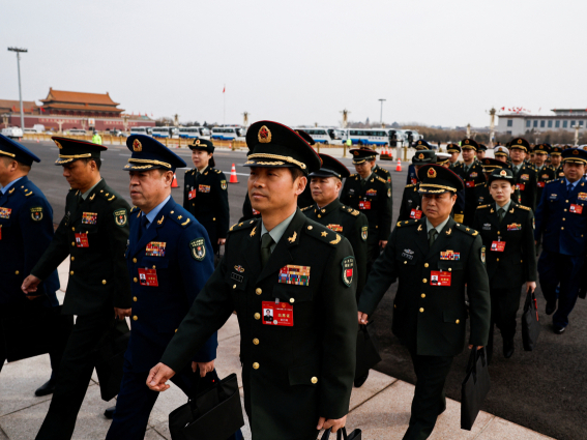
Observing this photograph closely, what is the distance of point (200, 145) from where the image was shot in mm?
7066

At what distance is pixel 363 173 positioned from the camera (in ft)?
22.6

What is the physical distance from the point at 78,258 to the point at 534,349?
5.01 m

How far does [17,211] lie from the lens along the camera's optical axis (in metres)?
3.94

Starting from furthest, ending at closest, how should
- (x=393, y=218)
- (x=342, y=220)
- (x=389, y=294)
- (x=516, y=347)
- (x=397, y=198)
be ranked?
(x=397, y=198) > (x=393, y=218) > (x=389, y=294) > (x=516, y=347) > (x=342, y=220)

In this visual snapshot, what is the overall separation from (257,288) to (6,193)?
300 centimetres

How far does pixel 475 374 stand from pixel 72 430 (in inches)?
114

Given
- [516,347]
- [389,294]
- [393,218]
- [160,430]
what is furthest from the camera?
[393,218]

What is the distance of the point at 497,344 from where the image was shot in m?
5.63

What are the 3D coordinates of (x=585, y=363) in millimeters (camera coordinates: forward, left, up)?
(4983, -3186, -1570)

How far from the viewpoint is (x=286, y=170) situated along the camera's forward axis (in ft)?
7.16

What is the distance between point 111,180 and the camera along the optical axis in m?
21.5

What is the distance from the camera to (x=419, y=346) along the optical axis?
3.44 m

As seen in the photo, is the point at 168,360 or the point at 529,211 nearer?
the point at 168,360

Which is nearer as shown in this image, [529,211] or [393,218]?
[529,211]

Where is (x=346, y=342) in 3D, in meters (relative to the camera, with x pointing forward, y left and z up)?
(2.13, -0.24, -0.56)

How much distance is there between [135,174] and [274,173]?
1.36m

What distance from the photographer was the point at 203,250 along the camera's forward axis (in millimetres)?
3018

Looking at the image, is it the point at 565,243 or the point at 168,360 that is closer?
the point at 168,360

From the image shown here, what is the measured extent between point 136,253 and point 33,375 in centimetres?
257

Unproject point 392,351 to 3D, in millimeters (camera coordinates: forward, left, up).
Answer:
(5347, -1154, -1525)

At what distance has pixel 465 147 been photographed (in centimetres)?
1027

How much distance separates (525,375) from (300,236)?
3794 mm
